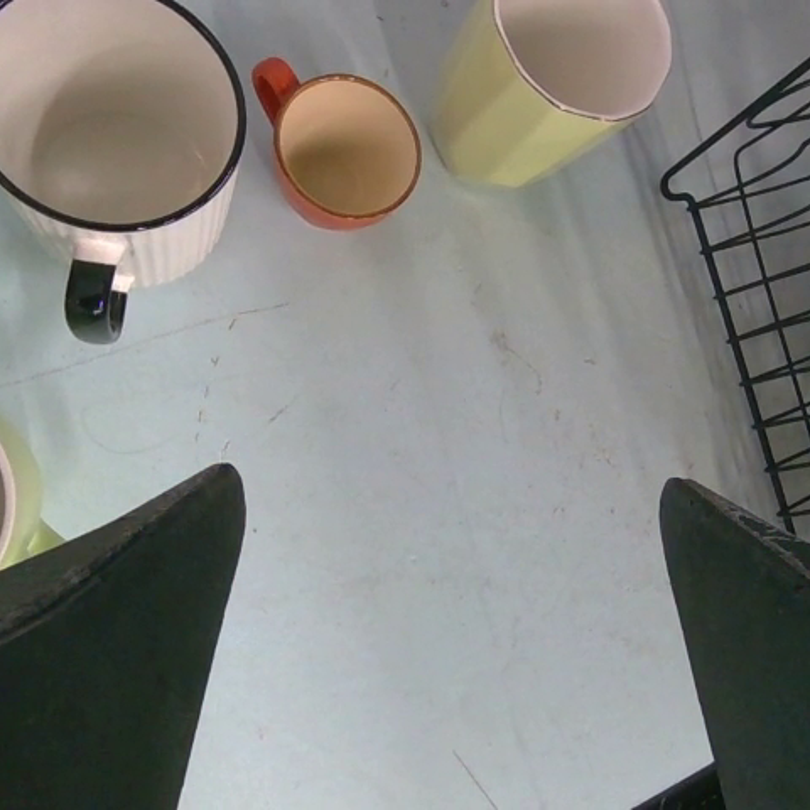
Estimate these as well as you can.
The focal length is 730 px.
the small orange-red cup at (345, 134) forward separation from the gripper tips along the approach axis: 0.233 m
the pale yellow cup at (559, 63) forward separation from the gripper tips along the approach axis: 0.261 m
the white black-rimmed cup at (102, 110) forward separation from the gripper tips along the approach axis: 0.217 m
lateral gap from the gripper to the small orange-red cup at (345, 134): Left 0.050 m
